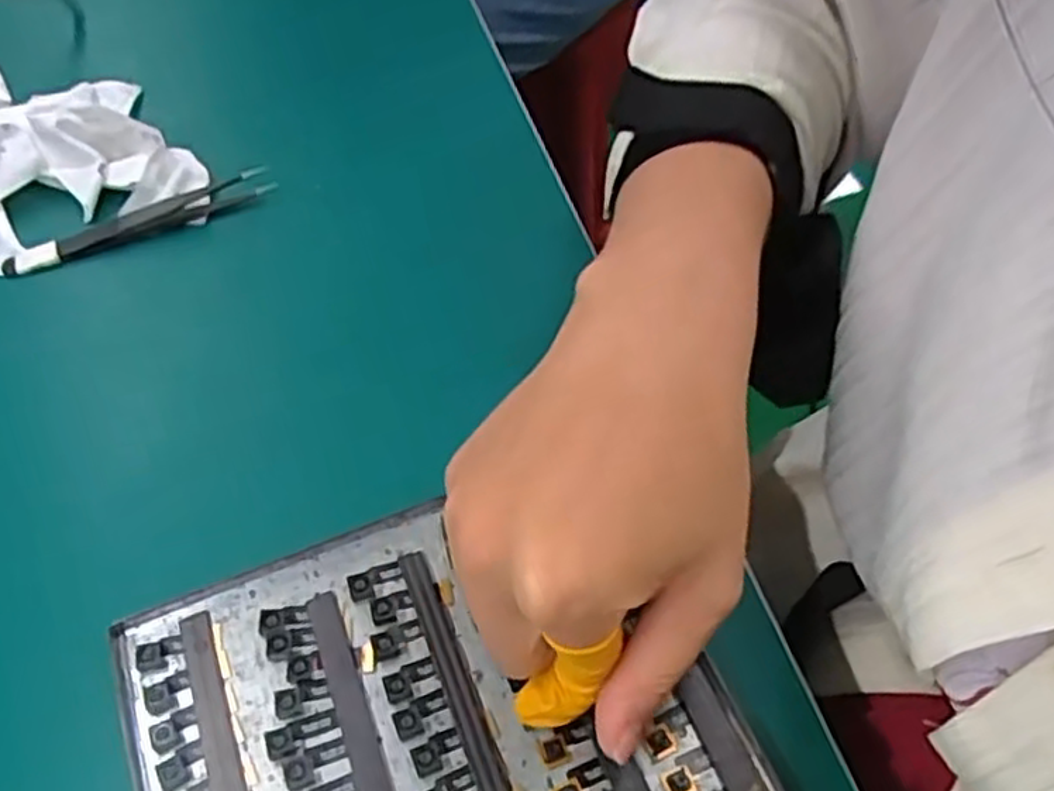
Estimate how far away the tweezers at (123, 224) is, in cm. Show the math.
Edge pixels: (4, 272), (269, 182)
Physical size parallel to the image plane ≈ 12.9 cm
Apparent size = √((269 − 4)² + (272 − 182)²) = 280 px
Focal length ≈ 880 px
Distance from the camera = focal length × physical size ÷ apparent size = 880 × 12.9 ÷ 280 = 40.5 cm
